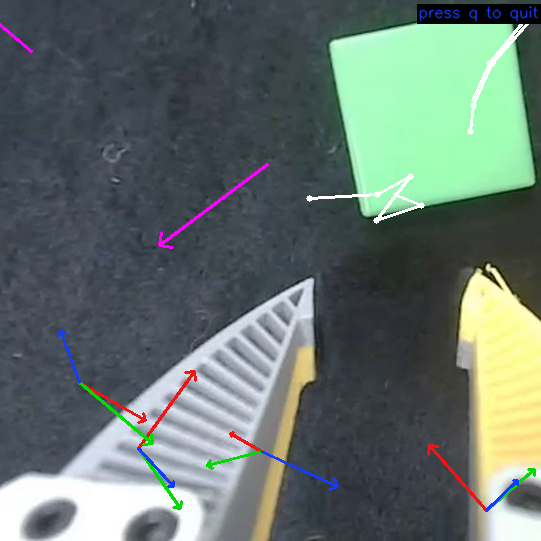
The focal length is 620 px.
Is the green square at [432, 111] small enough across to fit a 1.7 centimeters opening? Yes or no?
No
